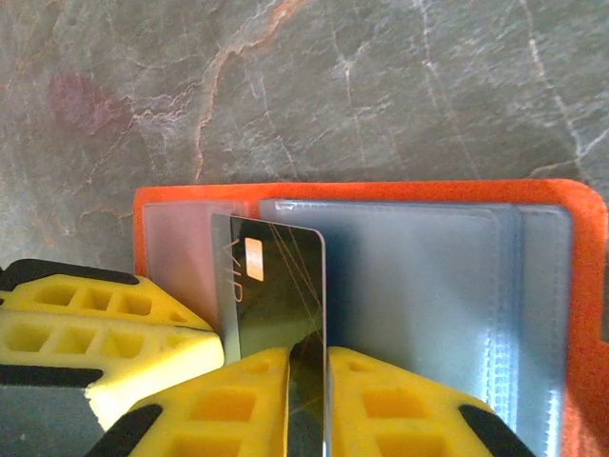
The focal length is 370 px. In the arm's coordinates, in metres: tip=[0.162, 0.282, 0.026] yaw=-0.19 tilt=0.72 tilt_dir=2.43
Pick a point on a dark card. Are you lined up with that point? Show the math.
Dark card: at (269, 264)
Where the gripper would land if lowered straight down: (309, 365)
Offset right in the picture ≈ -0.013 m
Offset up in the picture ≈ 0.024 m
Picture right, in the arm's axes = (cos(yaw), sin(yaw)) = (cos(-0.19), sin(-0.19)) = (0.982, -0.189)
Picture up, in the arm's axes = (-sin(yaw), cos(yaw)) = (0.189, 0.982)
Move = offset right * picture right + offset up * picture up = -0.013 * (0.982, -0.189) + 0.024 * (0.189, 0.982) = (-0.008, 0.026) m
New position = tip + move = (0.162, 0.282) + (-0.008, 0.026) = (0.154, 0.308) m
Distance to move = sqrt((-0.008)^2 + 0.026^2) = 0.027 m
Lined up (within 0.02 m)? 0.027 >= 0.02, so no
